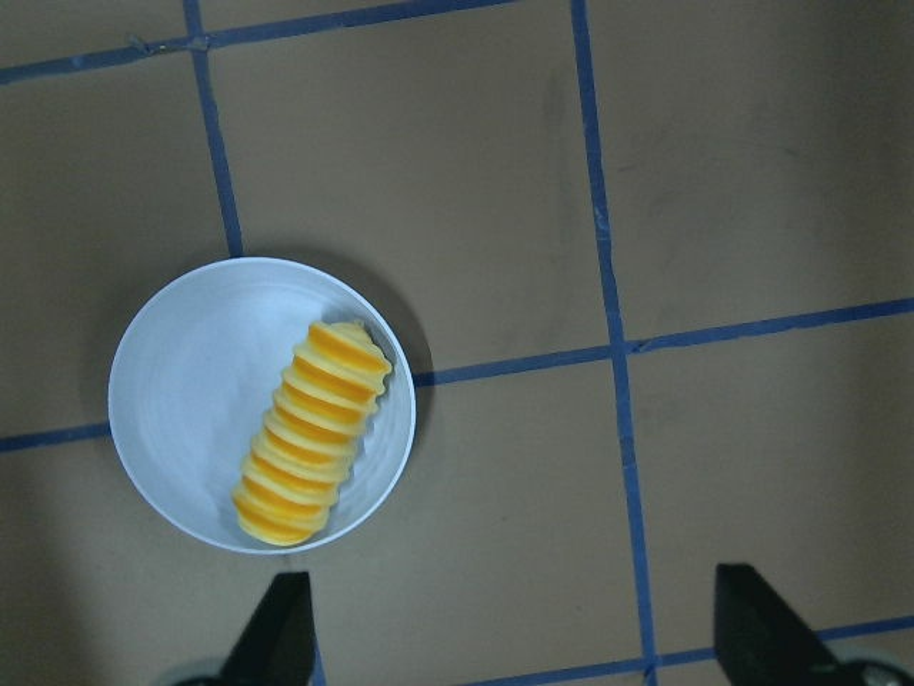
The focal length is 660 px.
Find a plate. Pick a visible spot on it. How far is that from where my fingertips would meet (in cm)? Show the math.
Where the fingertips would meet: pixel (508, 582), depth ≈ 16.0 cm
Plate: pixel (202, 356), depth ≈ 46.2 cm
Forward = object depth - fingertip depth = 46.2 - 16.0 = 30.2 cm
Right of the fingertips ≈ -19.1 cm
Down from the fingertips ≈ -4.8 cm
Straight-line distance = √(forward² + right² + down²) = √(30.2² + (-19.1)² + (-4.8)²) = 36.1 cm
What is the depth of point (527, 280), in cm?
46.0
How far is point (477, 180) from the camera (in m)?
0.449
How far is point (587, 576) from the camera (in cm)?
49.3
